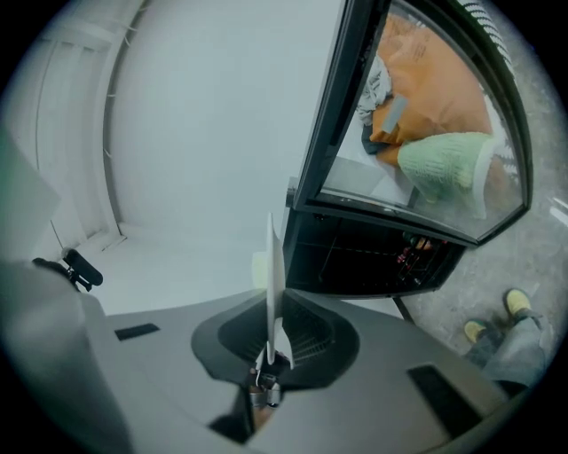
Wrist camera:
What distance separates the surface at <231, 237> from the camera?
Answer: 92.5 cm
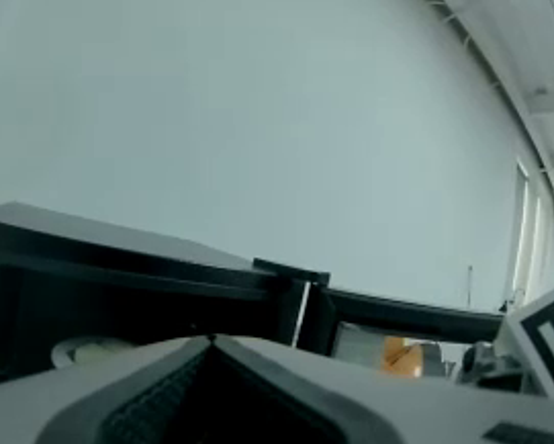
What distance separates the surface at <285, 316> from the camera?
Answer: 37.3 cm
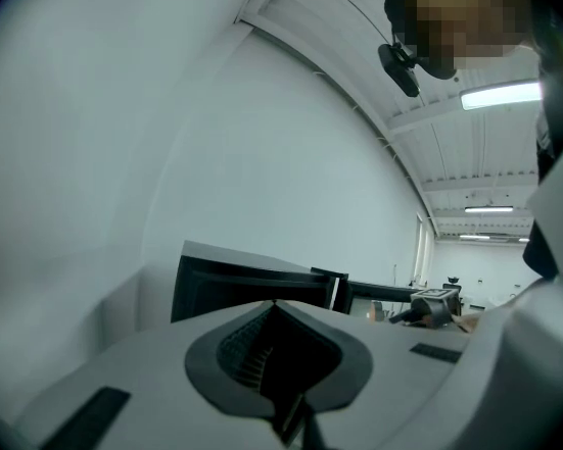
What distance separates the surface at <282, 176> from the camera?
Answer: 90.0 cm
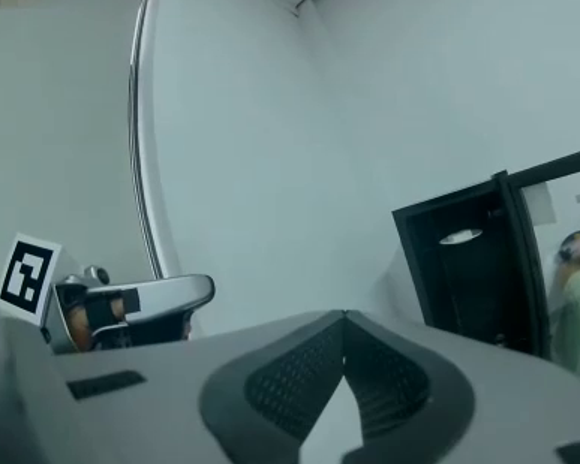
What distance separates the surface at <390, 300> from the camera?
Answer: 119.9 cm
